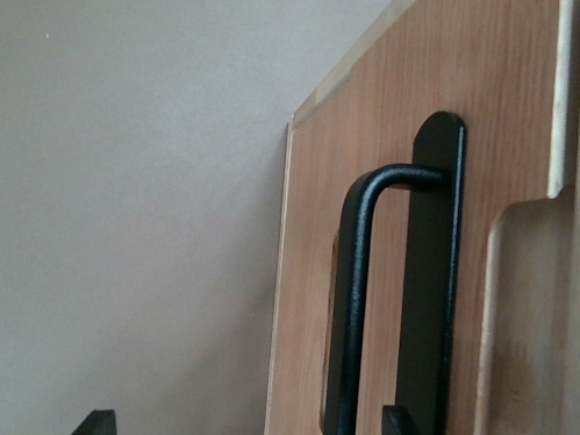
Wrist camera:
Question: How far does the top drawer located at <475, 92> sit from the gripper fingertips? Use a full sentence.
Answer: The gap between the jaw tips and the top drawer located at <475, 92> is about 12.6 cm.

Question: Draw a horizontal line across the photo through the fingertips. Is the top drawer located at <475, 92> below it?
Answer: No.

